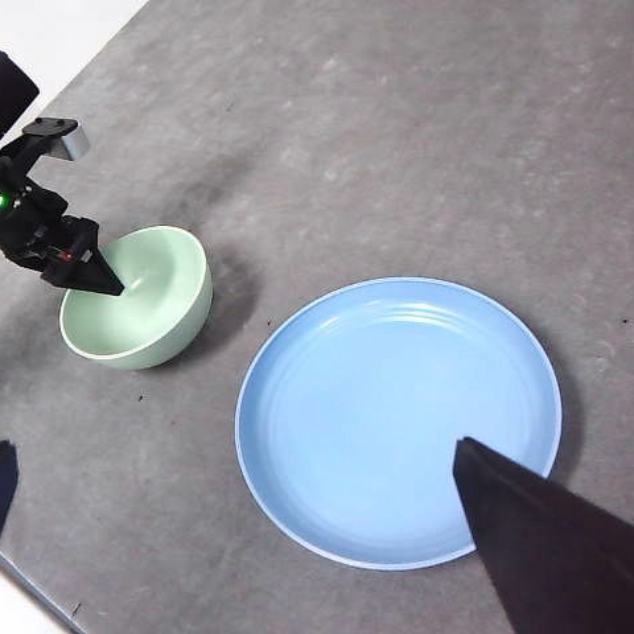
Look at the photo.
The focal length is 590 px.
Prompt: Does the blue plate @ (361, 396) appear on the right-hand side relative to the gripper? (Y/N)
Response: Y

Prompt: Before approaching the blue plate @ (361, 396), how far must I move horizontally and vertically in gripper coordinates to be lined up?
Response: right 3.3 in, down 4.9 in

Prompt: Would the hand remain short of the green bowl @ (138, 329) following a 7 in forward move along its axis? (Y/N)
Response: Y

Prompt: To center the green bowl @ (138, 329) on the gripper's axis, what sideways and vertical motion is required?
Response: left 3.4 in, down 5.1 in

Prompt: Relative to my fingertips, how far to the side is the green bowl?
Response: left 3.4 in

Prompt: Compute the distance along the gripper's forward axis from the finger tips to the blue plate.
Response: 9.9 in

